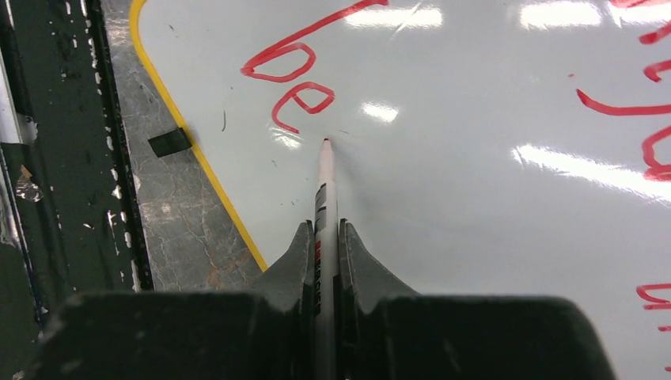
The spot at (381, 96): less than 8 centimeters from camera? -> no
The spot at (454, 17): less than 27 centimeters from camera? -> yes
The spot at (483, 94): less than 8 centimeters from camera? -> no
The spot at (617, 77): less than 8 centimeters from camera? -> no
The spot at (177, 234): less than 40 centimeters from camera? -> yes
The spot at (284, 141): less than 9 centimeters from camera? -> no
